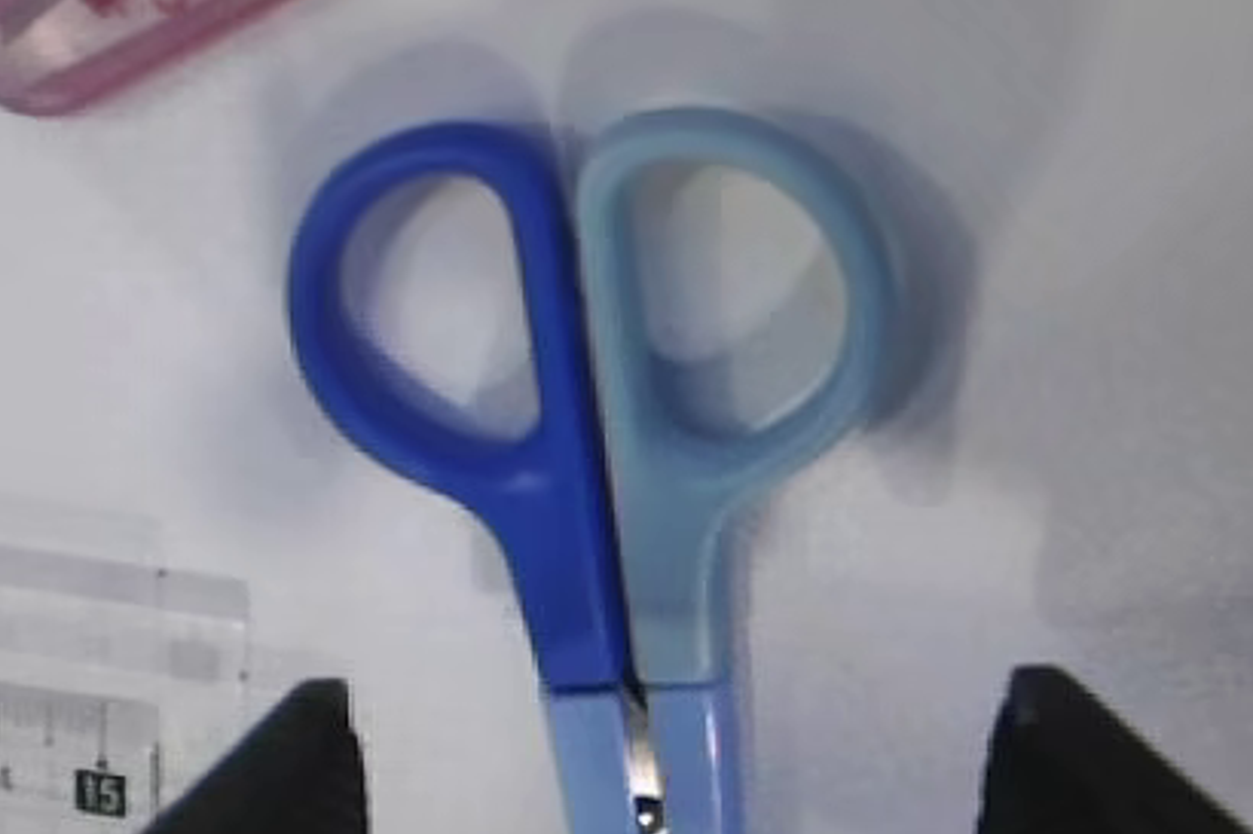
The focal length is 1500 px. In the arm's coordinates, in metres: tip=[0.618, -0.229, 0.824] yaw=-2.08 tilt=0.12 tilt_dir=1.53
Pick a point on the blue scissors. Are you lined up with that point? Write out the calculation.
Blue scissors: at (615, 646)
Where the gripper would land: (682, 577)
Error right in the picture ≈ -0.007 m
Error up in the picture ≈ -0.008 m
Picture right, in the arm's axes = (cos(yaw), sin(yaw)) = (cos(-2.08), sin(-2.08)) = (-0.487, -0.873)
Picture up, in the arm's axes = (-sin(yaw), cos(yaw)) = (0.873, -0.487)
Move = error right × picture right + error up × picture up = -0.007 × (-0.487, -0.873) + (-0.008) × (0.873, -0.487) = (-0.004, 0.010) m
Goal = tip + move = (0.618, -0.229) + (-0.004, 0.010) = (0.614, -0.219) m
Distance to move = √((-0.004)² + 0.010²) = 0.011 m
Lined up (within 0.02 m)? 0.011 < 0.02, so yes
